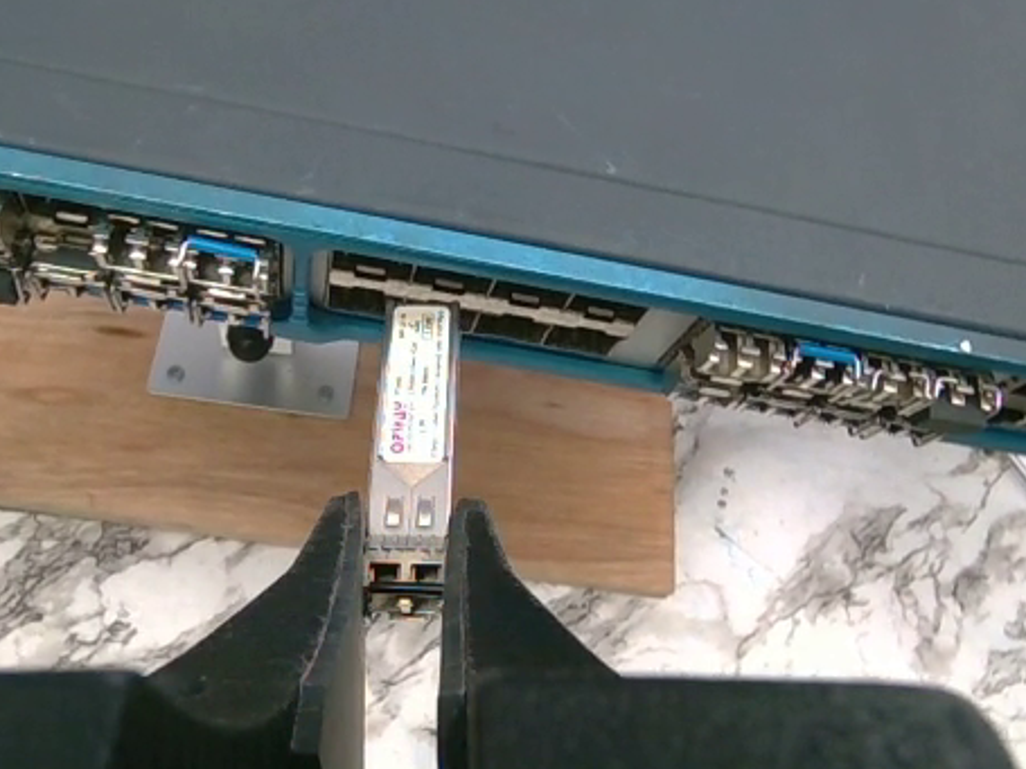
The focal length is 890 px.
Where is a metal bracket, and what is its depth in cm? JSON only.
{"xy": [305, 379], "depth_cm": 44.7}
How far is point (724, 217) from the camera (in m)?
0.15
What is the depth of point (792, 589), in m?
0.45
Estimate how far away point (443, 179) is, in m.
0.15
